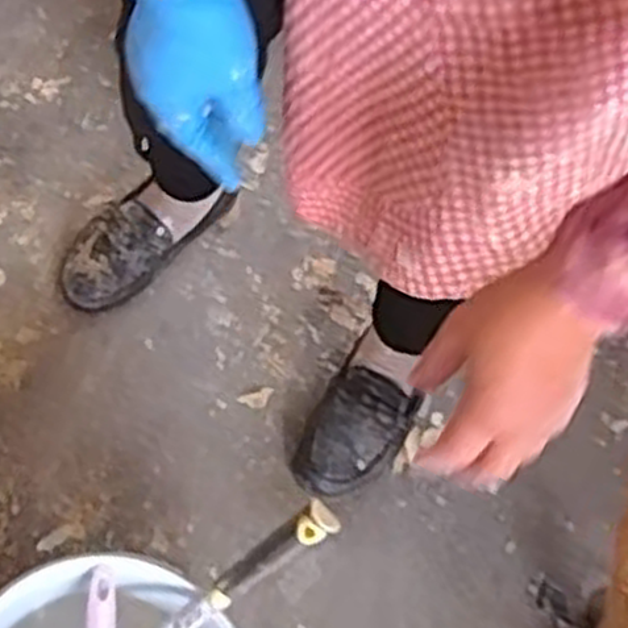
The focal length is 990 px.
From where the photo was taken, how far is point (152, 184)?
988 millimetres

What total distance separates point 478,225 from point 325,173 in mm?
145

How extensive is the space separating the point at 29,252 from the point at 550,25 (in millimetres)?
630

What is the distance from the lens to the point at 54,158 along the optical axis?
3.450ft

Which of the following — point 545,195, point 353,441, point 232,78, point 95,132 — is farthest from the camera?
point 95,132

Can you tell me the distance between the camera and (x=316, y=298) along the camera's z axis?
1.06 meters

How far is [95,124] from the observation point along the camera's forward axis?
107.9 cm

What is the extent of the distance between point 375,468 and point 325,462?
0.164ft

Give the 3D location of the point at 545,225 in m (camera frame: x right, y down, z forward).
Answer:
(0.151, -0.059, 0.678)

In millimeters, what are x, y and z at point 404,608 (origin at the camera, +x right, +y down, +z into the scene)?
(81, 271, 953)

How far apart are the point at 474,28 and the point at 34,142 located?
0.63m

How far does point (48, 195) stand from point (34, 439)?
26.8 cm

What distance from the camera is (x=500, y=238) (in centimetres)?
67.8

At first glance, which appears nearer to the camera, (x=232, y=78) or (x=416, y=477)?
(x=232, y=78)

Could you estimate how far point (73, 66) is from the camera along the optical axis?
3.618ft

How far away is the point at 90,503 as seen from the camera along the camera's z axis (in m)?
0.93

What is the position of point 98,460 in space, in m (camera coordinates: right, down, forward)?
(-0.207, 0.140, 0.943)

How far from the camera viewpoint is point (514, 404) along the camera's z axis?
52.7 centimetres

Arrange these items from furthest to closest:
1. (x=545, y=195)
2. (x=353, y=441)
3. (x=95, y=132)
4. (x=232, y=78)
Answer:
(x=95, y=132), (x=353, y=441), (x=545, y=195), (x=232, y=78)

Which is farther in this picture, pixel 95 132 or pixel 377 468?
pixel 95 132

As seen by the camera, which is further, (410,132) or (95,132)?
(95,132)

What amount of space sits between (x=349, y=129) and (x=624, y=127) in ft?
0.59

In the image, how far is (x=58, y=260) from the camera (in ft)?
3.34
